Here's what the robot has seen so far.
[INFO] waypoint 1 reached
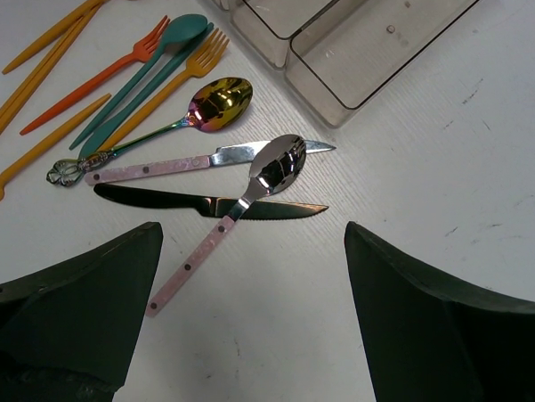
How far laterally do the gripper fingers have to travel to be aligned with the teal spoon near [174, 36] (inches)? 3.1 in left
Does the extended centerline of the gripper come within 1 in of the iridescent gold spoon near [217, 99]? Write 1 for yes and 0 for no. 0
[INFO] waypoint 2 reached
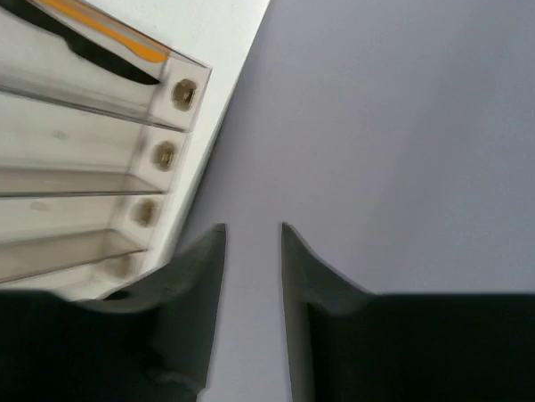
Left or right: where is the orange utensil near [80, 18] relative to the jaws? Left
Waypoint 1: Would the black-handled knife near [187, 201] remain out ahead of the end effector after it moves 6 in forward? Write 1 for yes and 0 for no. 0
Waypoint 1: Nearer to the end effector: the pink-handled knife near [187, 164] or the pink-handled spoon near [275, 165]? The pink-handled spoon
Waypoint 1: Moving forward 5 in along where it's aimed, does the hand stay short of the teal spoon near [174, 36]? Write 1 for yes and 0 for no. 1
